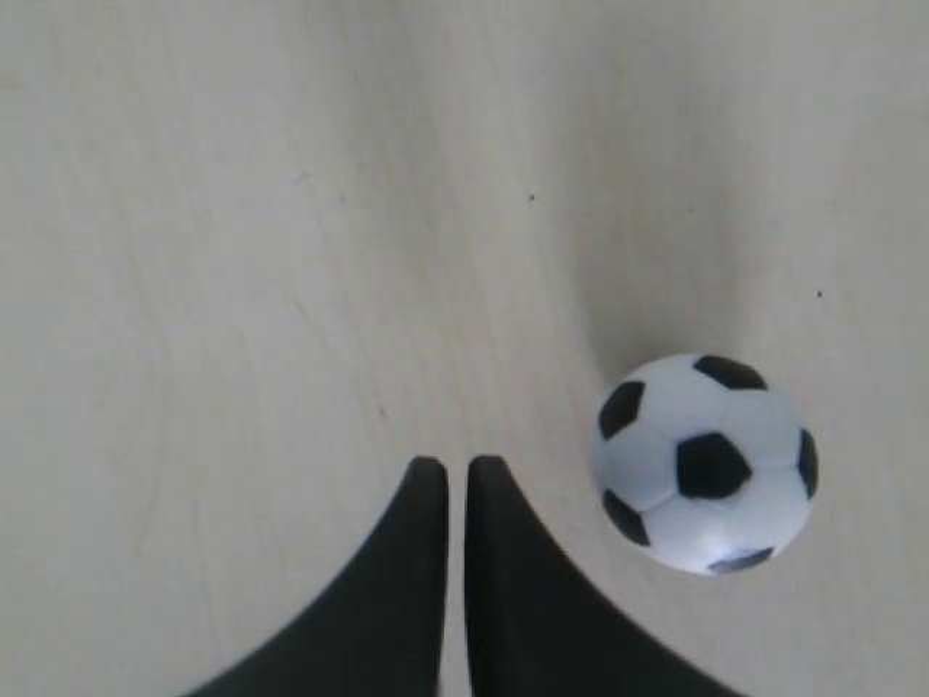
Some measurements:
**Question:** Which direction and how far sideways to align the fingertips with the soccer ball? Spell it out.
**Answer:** Right four centimetres.

